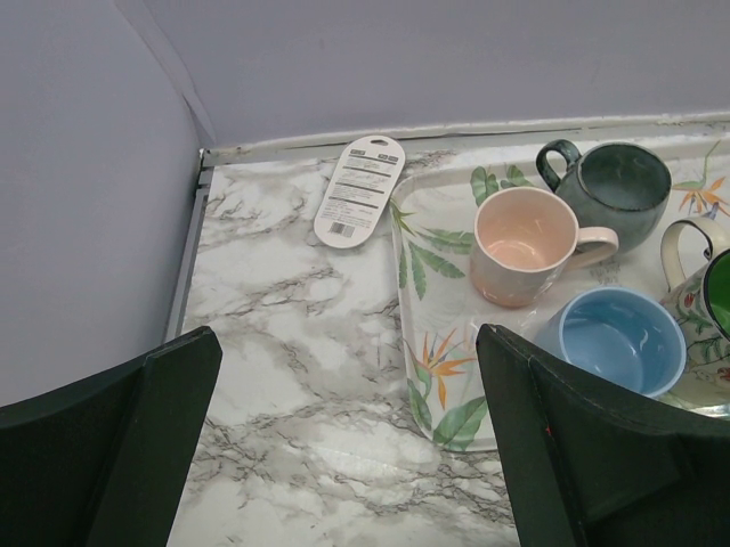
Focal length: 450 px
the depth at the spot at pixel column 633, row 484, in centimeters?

Somewhere near 6.5 cm.

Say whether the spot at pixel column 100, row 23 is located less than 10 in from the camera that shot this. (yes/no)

no

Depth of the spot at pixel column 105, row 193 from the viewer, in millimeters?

I'd say 415 mm.

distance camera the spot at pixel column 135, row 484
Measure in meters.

That's 0.095 m.

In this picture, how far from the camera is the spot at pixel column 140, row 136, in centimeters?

Roughly 47.1 cm from the viewpoint.

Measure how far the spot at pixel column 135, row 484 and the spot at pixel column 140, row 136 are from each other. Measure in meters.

Best guess: 0.466 m.

